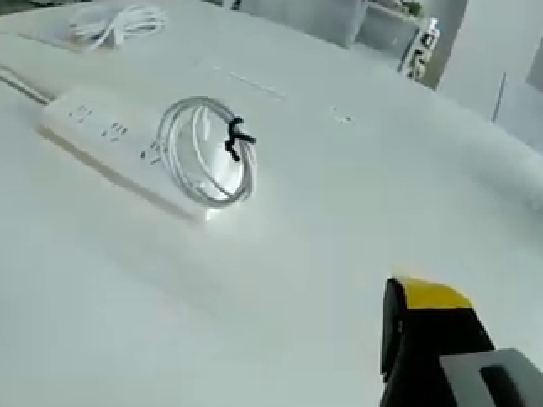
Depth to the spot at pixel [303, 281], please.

27.8 centimeters.

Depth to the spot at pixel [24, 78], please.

35.9 centimeters.

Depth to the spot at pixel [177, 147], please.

24.1 centimeters.

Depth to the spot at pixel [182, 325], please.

21.5 centimeters.

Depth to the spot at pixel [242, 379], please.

20.2 centimeters.

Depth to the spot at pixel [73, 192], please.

25.9 centimeters.

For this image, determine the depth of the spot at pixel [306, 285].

27.7 centimeters.

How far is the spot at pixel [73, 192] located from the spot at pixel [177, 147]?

10.2 centimeters.

